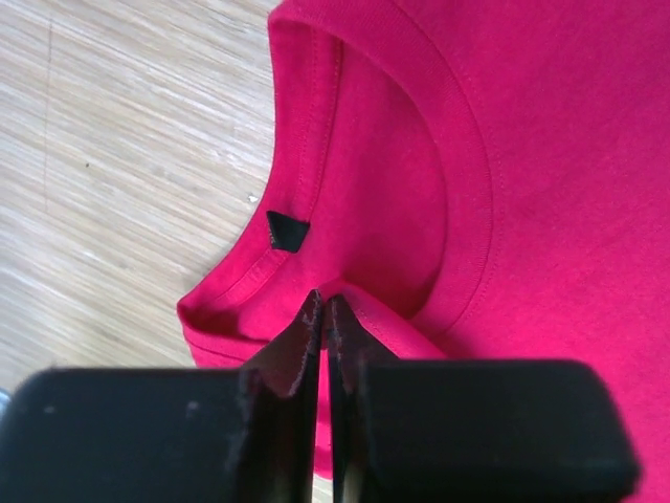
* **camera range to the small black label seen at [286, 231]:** 17 centimetres
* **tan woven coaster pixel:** tan woven coaster not visible
